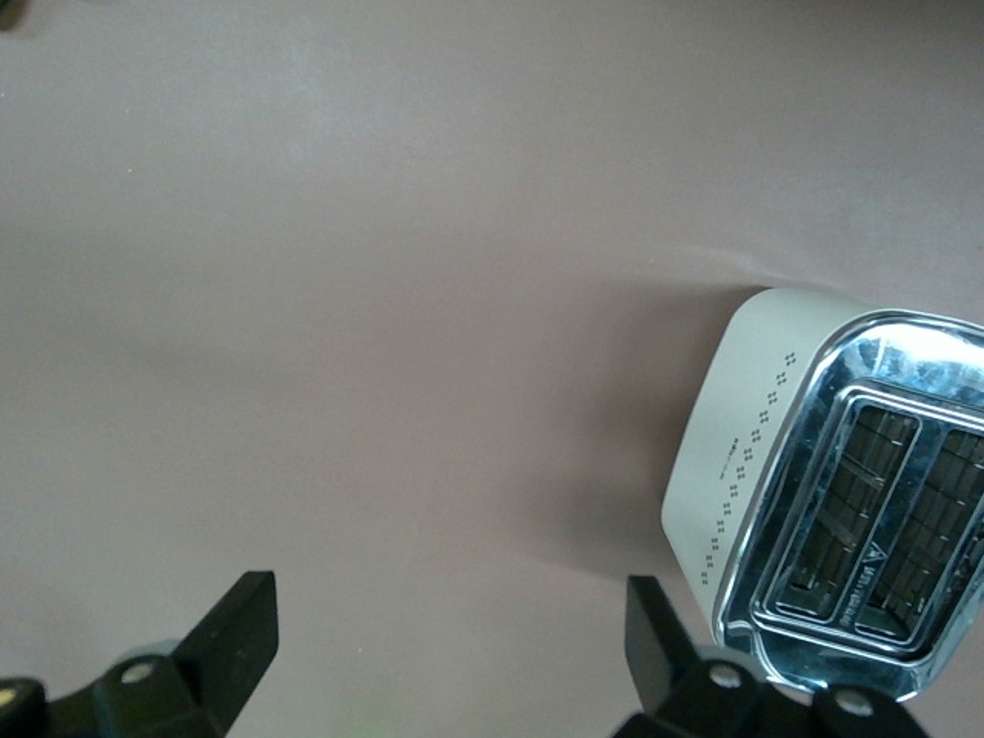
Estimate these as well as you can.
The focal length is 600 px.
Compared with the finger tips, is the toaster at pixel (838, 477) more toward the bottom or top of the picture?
Top

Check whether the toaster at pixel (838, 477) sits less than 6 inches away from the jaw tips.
Nope

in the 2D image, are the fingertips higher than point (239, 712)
Yep

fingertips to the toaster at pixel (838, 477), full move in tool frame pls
9.0 inches right, 1.2 inches down, 8.0 inches forward

